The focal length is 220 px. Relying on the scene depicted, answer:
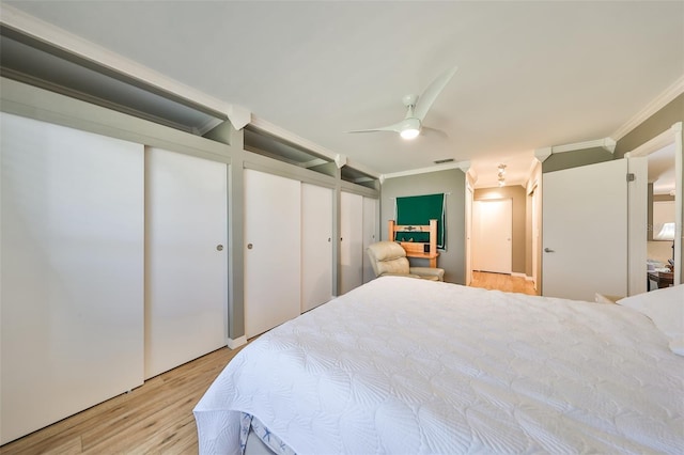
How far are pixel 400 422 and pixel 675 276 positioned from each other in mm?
2915

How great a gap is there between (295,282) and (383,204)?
8.34ft

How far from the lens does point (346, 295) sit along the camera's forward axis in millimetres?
1701

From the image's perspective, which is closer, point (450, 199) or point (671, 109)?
point (671, 109)

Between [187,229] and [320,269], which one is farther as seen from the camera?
[320,269]

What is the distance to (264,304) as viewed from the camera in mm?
2430

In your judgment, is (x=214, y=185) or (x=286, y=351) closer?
(x=286, y=351)

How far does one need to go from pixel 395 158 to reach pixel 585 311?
108 inches

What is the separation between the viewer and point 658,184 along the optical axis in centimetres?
316

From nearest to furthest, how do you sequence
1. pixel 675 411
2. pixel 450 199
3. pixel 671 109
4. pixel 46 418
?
1. pixel 675 411
2. pixel 46 418
3. pixel 671 109
4. pixel 450 199

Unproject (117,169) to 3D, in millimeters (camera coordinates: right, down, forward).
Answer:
(-1568, -406, 1513)

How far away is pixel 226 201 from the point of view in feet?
6.94

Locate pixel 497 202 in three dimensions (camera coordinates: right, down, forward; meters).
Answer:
(3.89, -0.63, 5.43)

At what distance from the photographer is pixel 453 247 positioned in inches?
151

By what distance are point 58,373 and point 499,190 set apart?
281 inches

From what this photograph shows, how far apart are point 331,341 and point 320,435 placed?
1.15ft

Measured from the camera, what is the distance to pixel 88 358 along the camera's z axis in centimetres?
142

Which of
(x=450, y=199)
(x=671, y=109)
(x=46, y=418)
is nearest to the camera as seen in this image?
(x=46, y=418)

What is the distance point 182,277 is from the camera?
1.85 m

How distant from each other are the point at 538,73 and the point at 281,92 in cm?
193

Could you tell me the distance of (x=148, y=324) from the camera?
168 centimetres

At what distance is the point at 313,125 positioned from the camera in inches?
94.0

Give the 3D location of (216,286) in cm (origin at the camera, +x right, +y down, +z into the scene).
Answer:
(-119, 56, 205)
